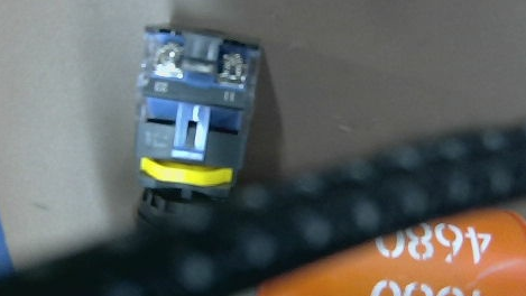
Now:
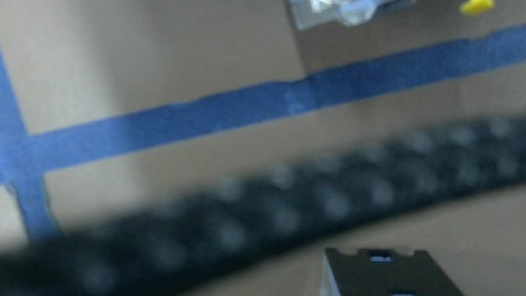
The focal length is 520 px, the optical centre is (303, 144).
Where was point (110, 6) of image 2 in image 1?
out of view
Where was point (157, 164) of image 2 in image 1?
out of view
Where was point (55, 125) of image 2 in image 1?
out of view
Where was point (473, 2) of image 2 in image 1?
out of view
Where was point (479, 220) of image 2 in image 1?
[314, 21]
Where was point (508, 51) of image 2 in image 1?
out of view
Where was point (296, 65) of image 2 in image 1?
out of view
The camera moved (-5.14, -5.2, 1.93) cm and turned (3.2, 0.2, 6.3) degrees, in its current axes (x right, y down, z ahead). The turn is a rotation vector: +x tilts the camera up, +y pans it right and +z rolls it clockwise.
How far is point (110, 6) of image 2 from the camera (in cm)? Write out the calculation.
In image 1: out of view, so can't triangulate
Depth: about 12.7 cm
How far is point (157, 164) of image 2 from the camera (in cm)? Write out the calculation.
In image 1: out of view, so can't triangulate
Depth: about 13.6 cm
